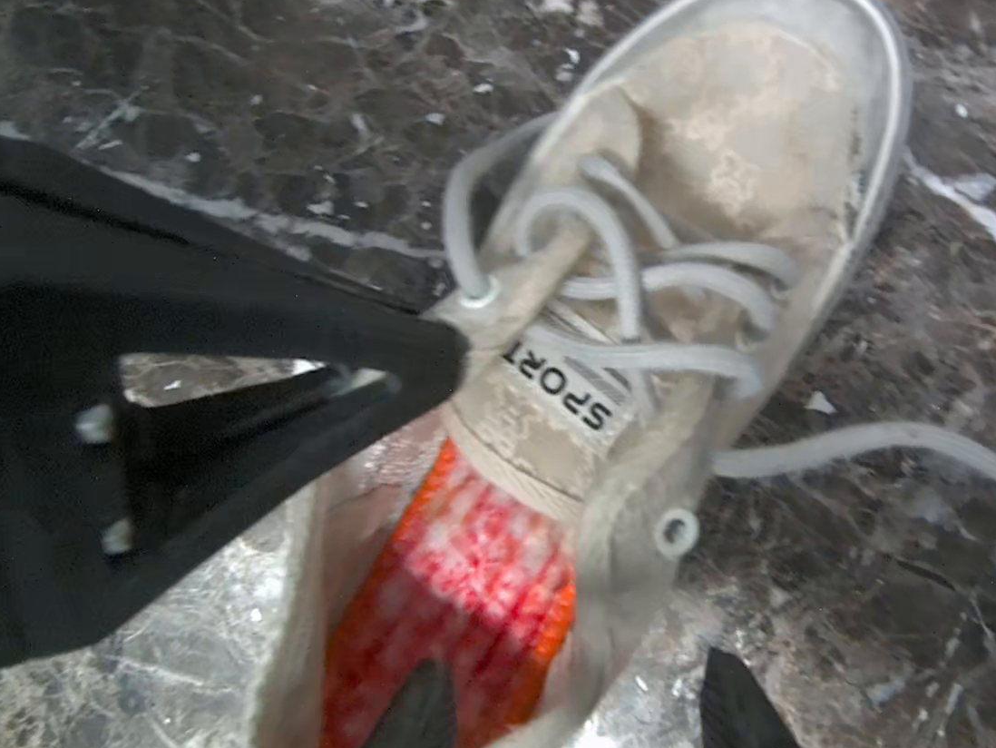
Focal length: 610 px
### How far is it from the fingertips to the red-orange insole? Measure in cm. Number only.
6.3

